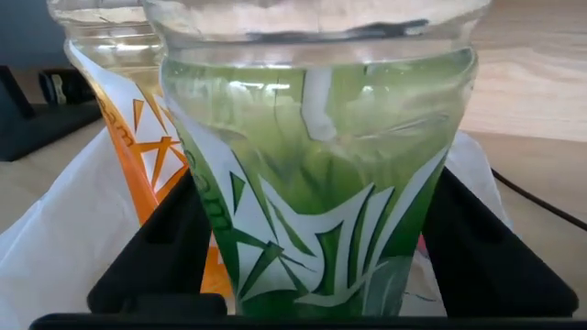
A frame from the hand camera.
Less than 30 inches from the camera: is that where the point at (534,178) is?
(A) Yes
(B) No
(A) Yes
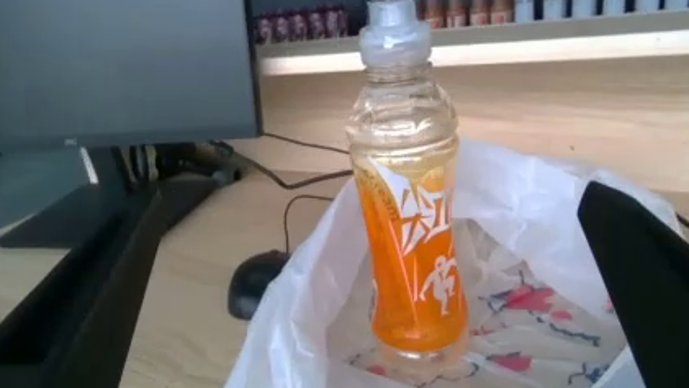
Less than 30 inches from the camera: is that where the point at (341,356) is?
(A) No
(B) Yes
(B) Yes
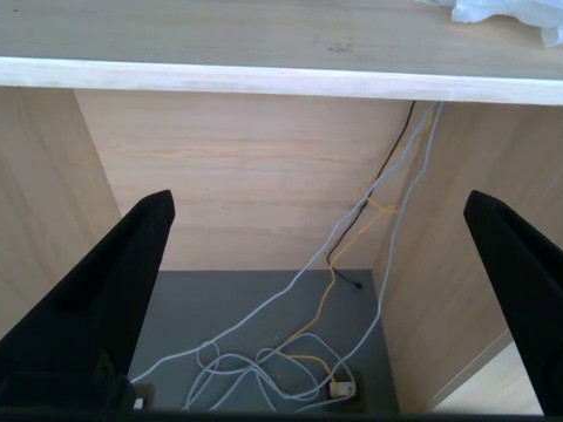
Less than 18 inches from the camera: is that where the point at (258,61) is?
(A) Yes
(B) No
(A) Yes
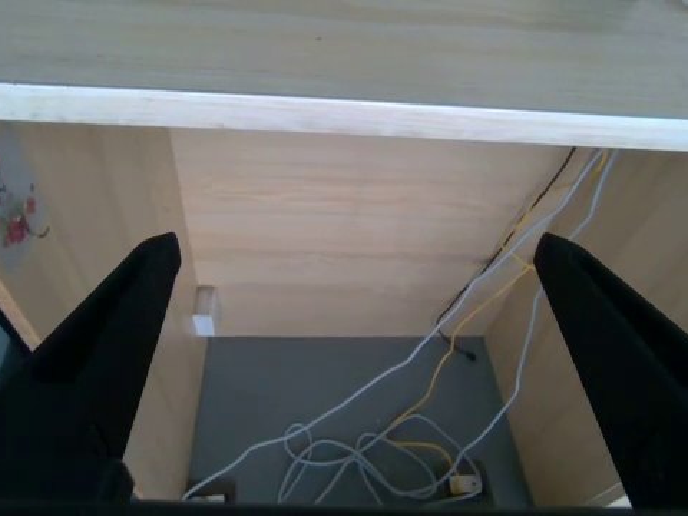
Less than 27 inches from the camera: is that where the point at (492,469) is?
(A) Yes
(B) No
(B) No
